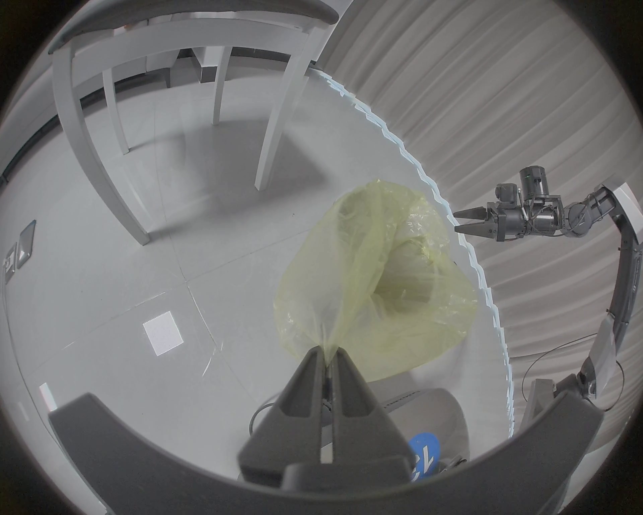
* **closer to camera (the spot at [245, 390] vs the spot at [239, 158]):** spot at [245, 390]
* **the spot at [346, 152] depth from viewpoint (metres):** 0.747
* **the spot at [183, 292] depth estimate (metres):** 0.300
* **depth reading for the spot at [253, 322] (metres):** 0.345
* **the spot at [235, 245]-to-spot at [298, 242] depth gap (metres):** 0.078
